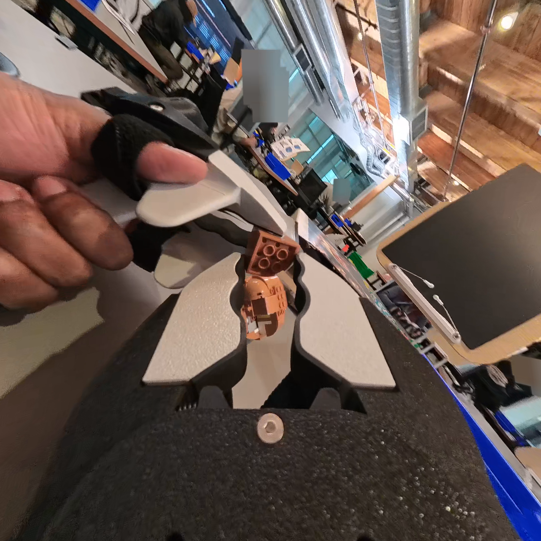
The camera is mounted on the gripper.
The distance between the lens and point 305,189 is 4124 millimeters.
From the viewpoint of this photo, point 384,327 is 81 millimeters away.
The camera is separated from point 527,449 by 1299 millimeters.
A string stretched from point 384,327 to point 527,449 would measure 2128 millimeters.
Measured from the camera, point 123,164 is 100 millimeters away.
